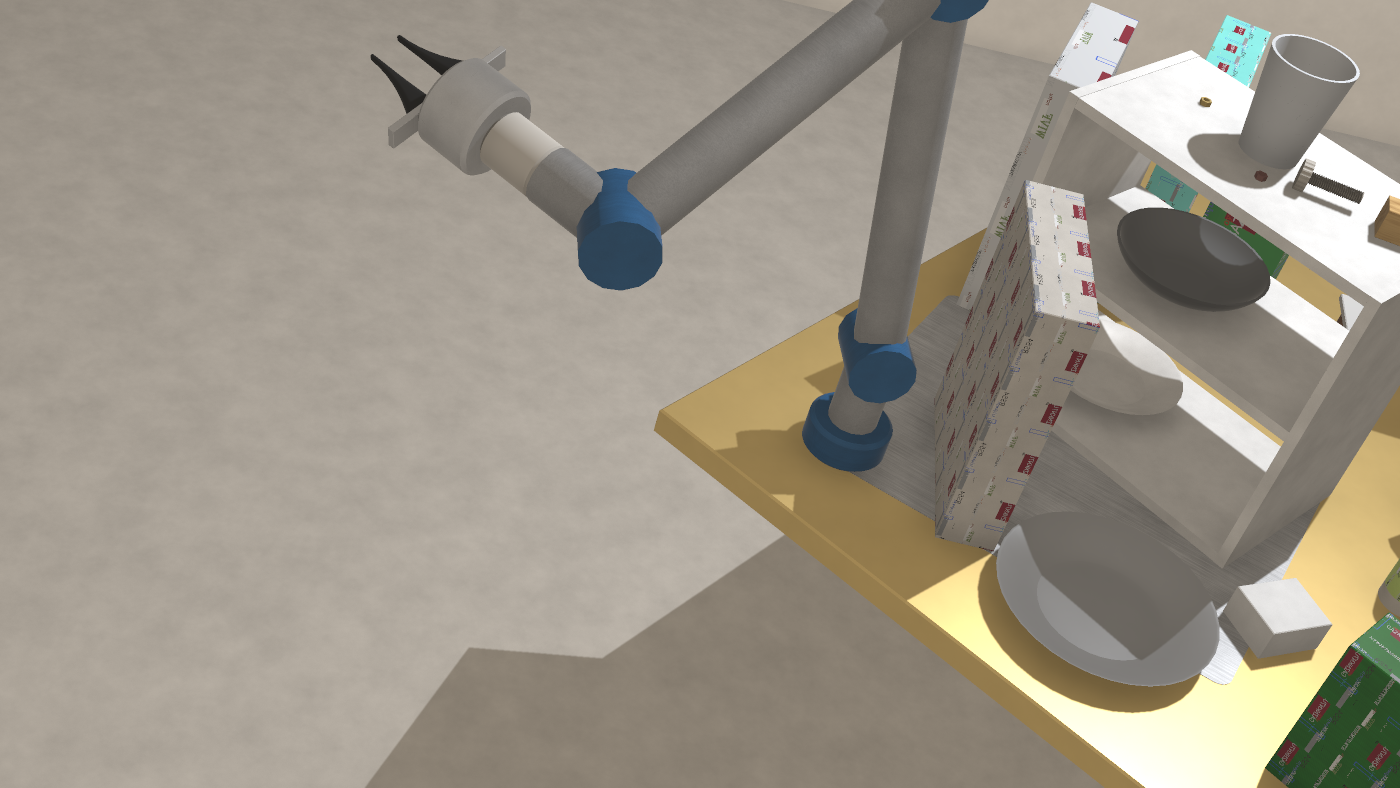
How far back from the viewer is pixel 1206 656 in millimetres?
1528

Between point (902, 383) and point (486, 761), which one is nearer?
point (902, 383)

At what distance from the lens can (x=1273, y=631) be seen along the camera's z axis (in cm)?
155.3

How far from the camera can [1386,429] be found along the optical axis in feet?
6.21

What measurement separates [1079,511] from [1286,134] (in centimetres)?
39.2

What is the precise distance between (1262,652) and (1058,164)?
485 millimetres

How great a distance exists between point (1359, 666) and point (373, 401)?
5.720 feet

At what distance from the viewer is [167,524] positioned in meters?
2.48

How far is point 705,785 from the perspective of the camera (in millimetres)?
2352

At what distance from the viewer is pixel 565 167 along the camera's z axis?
1278mm

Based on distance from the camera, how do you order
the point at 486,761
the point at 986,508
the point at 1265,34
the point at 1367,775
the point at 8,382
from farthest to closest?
the point at 8,382 > the point at 486,761 > the point at 1265,34 > the point at 986,508 > the point at 1367,775

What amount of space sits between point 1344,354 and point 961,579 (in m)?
0.38

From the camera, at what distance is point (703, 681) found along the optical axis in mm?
2489

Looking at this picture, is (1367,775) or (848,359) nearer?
(1367,775)

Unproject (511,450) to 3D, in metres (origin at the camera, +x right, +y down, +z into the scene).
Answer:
(-0.294, 0.088, 2.758)

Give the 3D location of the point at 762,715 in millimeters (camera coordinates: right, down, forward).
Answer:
(87, 449, 2466)

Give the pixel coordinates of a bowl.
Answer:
[1191,260]

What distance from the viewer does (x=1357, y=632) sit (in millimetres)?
1632
